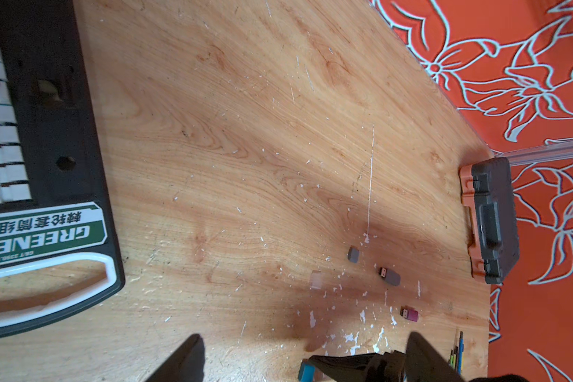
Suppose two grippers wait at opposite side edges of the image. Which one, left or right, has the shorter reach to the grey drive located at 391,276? right
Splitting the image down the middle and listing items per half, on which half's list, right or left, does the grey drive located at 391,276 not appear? left
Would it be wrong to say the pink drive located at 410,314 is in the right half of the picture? no
